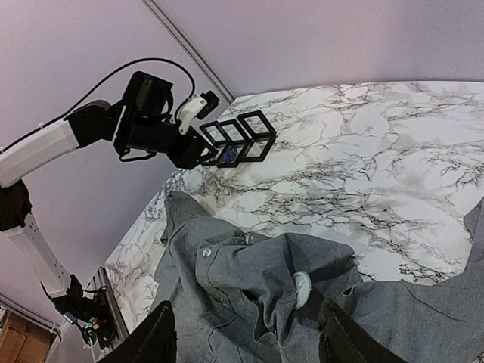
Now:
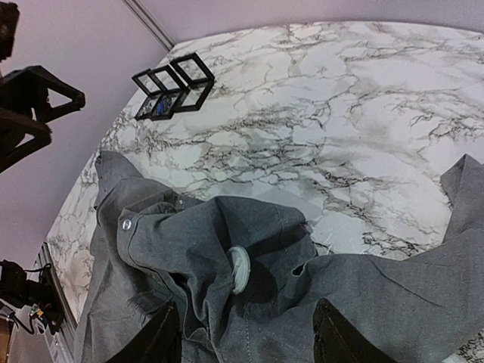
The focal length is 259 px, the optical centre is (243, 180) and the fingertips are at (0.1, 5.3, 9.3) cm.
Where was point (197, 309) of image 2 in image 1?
[266, 318]
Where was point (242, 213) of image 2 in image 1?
[305, 247]
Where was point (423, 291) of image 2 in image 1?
[447, 309]
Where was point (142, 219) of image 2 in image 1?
[222, 248]
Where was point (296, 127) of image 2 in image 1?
[348, 179]
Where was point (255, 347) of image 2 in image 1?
[312, 346]
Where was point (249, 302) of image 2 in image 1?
[306, 318]
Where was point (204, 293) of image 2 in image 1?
[273, 305]
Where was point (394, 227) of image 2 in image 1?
[425, 259]
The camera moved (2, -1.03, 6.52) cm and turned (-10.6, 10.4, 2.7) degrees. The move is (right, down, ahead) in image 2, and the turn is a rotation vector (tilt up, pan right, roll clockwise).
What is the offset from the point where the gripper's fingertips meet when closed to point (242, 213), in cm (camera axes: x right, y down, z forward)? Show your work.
Same point in image 1: (305, 247)
Lens distortion: too large to triangulate
Estimated depth ≈ 22.9 cm
Right of the camera = (x - centre x) × depth / focal length = (242 - 243) × 22.9 / 259 = -0.1 cm
Down from the camera = (y - centre y) × depth / focal length = (213 - 180) × 22.9 / 259 = 2.9 cm
Offset = (right, down, depth) - fingertips = (-0.1, 2.9, 22.9) - (0.1, 5.3, 9.3) = (-0.2, -2.4, 13.6) cm
Between the fingers? no
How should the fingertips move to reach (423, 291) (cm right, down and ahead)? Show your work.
Same point in image 1: (447, 309)
Lens distortion: too large to triangulate
Estimated depth ≈ 15.9 cm
Right of the camera ≈ 14.5 cm
Down from the camera ≈ 8.9 cm
Offset = (right, down, depth) - fingertips = (14.5, 8.9, 15.9) - (0.1, 5.3, 9.3) = (14.4, 3.6, 6.6) cm
Between the fingers? no
